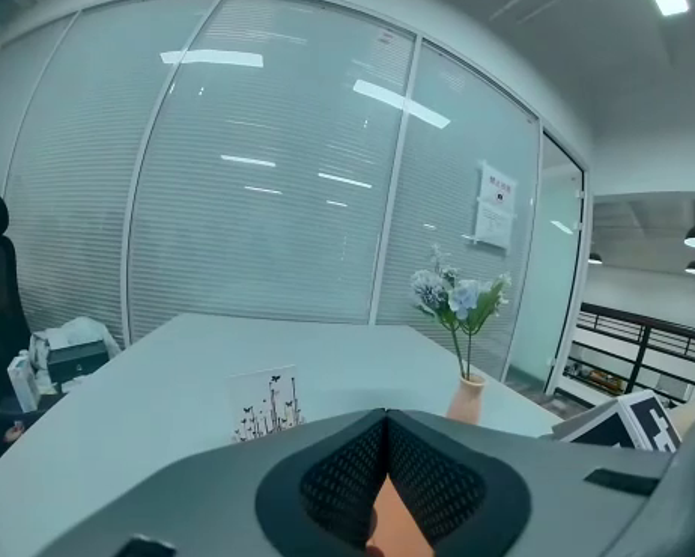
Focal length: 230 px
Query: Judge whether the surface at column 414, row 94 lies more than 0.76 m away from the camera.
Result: Yes
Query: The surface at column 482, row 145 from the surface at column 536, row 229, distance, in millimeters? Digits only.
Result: 718
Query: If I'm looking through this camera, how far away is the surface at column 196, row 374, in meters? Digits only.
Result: 0.451
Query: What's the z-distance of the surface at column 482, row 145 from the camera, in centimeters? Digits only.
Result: 108.2
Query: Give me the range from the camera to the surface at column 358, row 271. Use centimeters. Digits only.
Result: 100.7
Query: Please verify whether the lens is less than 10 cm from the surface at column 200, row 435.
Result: No
